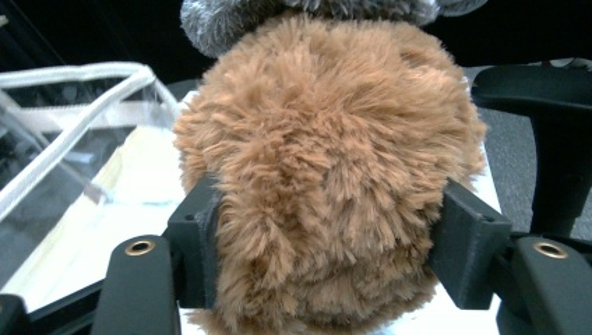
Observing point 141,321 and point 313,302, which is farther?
point 313,302

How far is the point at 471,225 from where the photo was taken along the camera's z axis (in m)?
0.072

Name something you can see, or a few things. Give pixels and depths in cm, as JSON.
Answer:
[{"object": "brown plush toy", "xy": [328, 173], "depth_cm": 8.0}]

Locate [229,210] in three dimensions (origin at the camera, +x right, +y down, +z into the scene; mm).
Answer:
(-17, 11, 80)

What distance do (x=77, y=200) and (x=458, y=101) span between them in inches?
18.00

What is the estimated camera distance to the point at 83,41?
4.331 feet

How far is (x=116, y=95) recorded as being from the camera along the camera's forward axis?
22.1 centimetres

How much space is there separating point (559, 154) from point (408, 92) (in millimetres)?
448

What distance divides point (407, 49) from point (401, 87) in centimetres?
1.8

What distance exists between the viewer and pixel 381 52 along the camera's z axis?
0.090 meters

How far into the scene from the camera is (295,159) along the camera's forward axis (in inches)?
3.09

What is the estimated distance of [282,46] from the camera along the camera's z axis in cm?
9.2

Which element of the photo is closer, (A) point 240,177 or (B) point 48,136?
(A) point 240,177

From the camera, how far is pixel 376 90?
8.3 cm

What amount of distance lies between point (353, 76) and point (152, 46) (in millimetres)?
1563

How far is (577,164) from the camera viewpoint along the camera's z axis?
400mm

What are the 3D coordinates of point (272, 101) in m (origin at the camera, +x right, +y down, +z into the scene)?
(-0.006, -0.019, 0.085)

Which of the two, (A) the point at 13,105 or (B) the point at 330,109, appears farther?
(A) the point at 13,105
